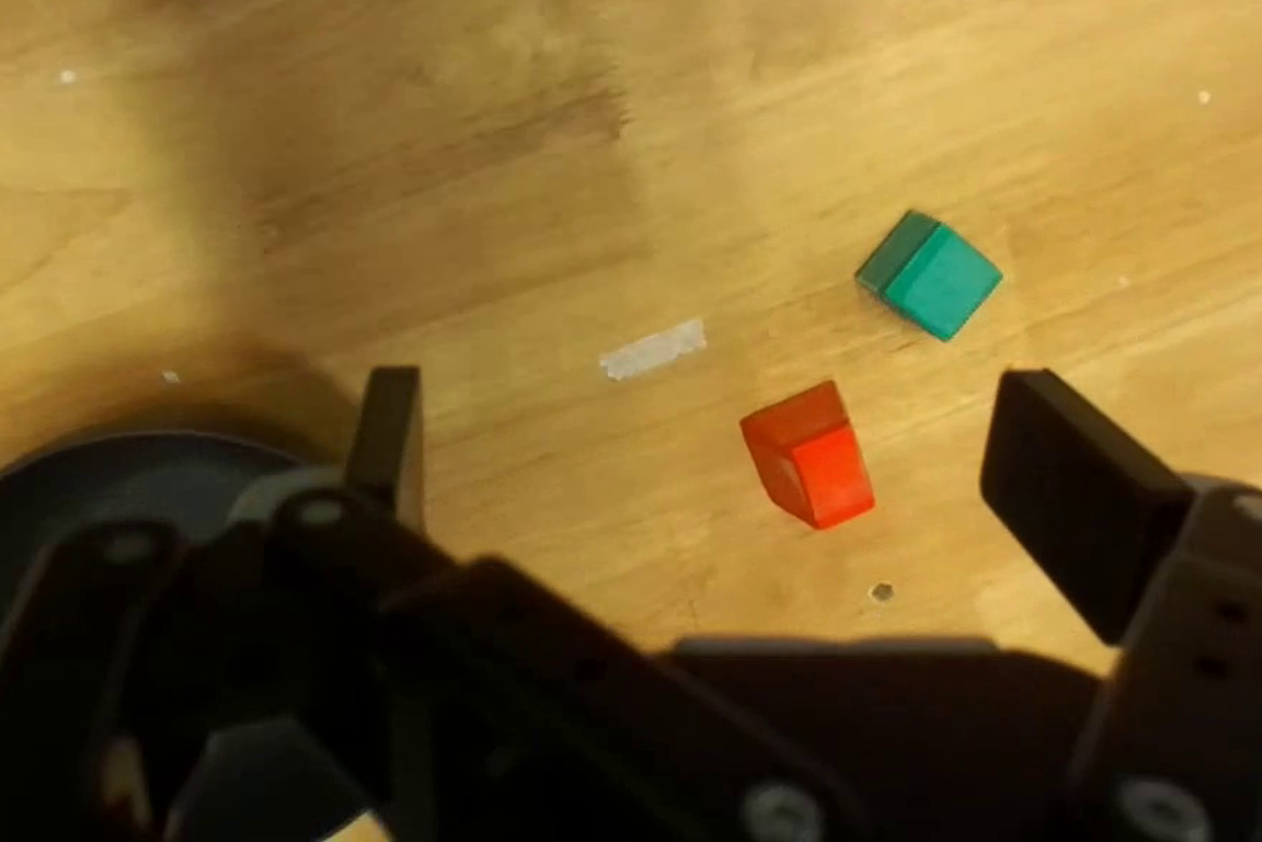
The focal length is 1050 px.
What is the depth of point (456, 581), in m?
0.095
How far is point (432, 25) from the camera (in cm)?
34.6
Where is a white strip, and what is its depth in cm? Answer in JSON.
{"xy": [653, 350], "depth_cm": 38.8}
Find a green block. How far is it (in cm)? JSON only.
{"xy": [932, 276], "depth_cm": 38.2}
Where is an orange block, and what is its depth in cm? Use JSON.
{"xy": [810, 456], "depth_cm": 38.3}
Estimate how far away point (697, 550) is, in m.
0.416
